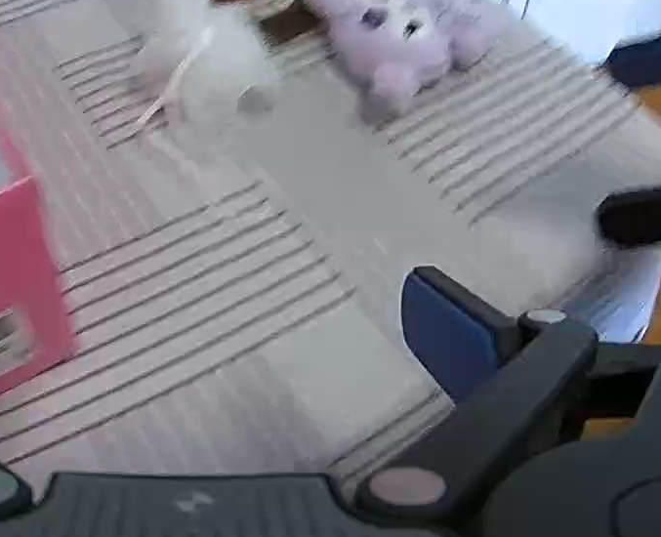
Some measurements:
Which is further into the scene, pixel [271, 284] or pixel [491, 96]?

pixel [491, 96]

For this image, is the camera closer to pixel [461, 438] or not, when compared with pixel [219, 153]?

Yep.

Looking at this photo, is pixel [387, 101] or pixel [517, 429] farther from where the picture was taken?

pixel [387, 101]

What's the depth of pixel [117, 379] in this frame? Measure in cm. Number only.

28.3

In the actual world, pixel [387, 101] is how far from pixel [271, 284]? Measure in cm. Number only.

11.8

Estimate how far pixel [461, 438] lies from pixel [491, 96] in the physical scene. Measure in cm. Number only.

35.5

